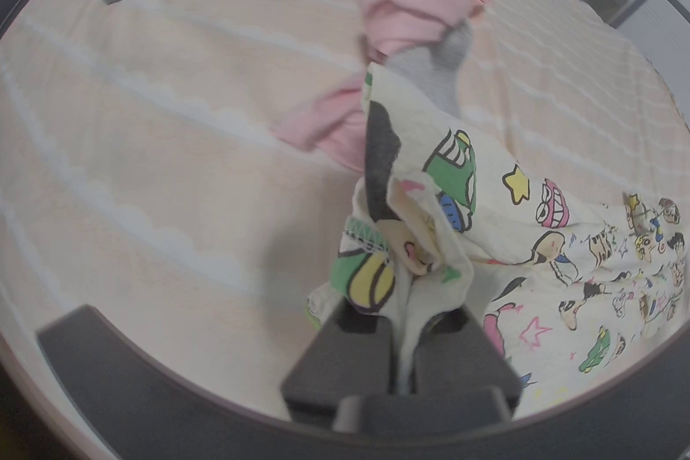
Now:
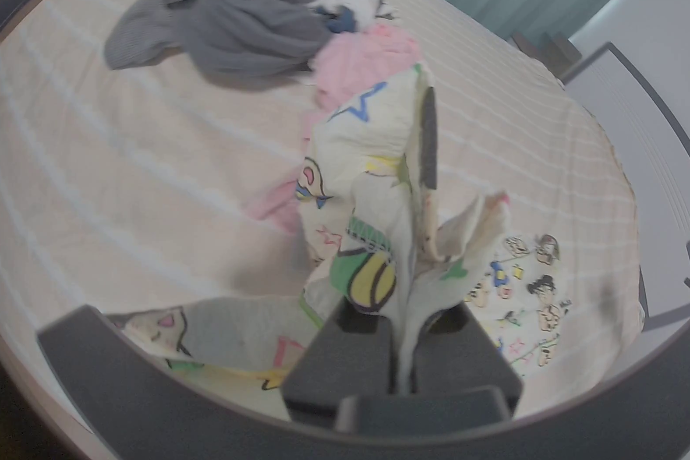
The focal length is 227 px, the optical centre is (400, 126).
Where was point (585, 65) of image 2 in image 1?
[633, 8]
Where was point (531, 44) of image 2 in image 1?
out of view
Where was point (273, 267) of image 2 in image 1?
[325, 227]
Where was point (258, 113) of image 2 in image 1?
[292, 17]
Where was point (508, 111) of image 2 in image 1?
[573, 44]
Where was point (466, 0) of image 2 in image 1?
out of view
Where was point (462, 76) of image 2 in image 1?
[520, 2]
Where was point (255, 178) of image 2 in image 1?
[291, 91]
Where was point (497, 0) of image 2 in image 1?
out of view
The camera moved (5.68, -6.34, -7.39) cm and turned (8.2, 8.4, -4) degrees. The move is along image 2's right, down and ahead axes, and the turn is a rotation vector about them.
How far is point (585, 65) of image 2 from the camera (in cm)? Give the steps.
Match in image 1: (633, 8)
Lens distortion: too large to triangulate
Depth ≈ 119.5 cm
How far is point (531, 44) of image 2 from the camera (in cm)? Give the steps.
Match in image 1: out of view, so can't triangulate
Depth ≈ 151.1 cm
